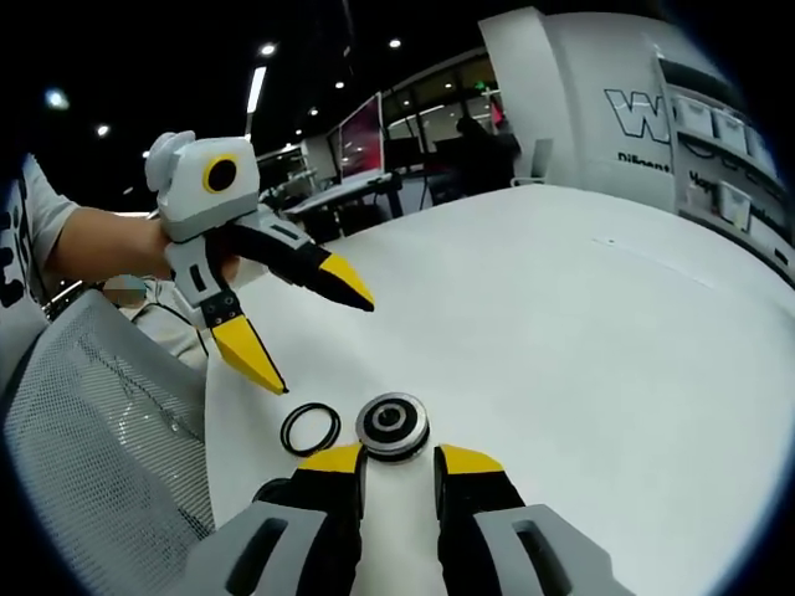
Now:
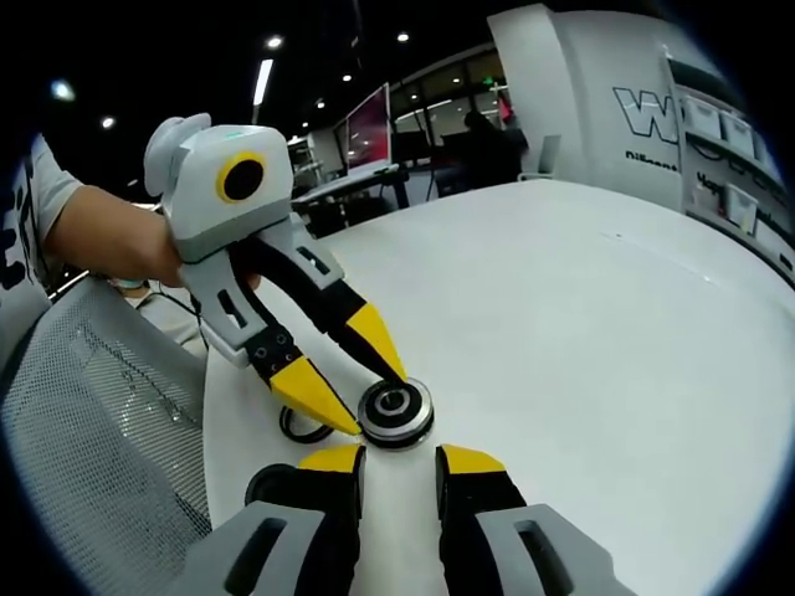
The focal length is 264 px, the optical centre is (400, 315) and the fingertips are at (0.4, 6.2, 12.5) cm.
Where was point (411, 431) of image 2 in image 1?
[408, 445]
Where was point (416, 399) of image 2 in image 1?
[412, 414]
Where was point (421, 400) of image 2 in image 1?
[417, 415]
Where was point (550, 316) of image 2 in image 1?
[543, 324]
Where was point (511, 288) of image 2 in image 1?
[504, 298]
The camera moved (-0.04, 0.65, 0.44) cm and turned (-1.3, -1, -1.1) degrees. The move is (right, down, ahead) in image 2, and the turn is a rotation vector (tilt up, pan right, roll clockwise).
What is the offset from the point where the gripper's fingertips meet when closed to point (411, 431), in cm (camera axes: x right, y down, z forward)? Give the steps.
Match in image 1: (408, 445)
Lens distortion: small
Without the rotation = (408, 445) rotated by (1.3, 1, 1.1) degrees = (410, 438)
Disparity in y = 438 - 431 = 7 px, too small to triangulate
Estimated depth: about 12.5 cm
Right of the camera: about 0.6 cm
Down from the camera: about 5.9 cm
From the fingertips = (right, down, depth) - fingertips = (0.6, 5.9, 12.5) - (0.4, 6.2, 12.5) = (0.2, -0.3, 0.0) cm
Would the fingertips close on that exact spot? yes
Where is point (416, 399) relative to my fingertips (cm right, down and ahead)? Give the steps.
Match in image 1: (412, 414)
Lens distortion: small
Without the rotation = (412, 414) rotated by (1.3, 1, 1.1) degrees = (415, 408)
Disparity in y = 408 - 399 = 9 px, too small to triangulate
Estimated depth: about 13.6 cm
Right of the camera: about 0.9 cm
Down from the camera: about 4.5 cm
From the fingertips = (right, down, depth) - fingertips = (0.9, 4.5, 13.6) - (0.4, 6.2, 12.5) = (0.5, -1.7, 1.1) cm
Would the fingertips close on that exact spot? maybe
